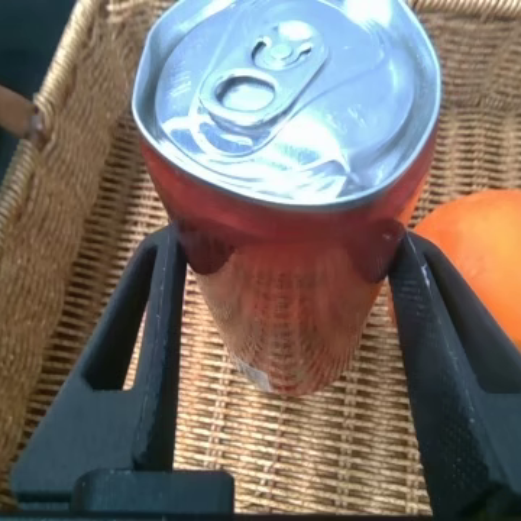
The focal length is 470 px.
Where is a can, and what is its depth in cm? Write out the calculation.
Pixel: (288, 89)
Opposite edges: (161, 197), (417, 197)
Size in the image = 417 - 161 = 256 px
Real size ~ 4.7 cm
Distance from the camera = focal length * real size / size in the image = 470 * 4.7 / 256 = 8.6 cm
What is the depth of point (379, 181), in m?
0.076
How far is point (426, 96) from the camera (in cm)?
8.1
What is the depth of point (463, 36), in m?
0.227
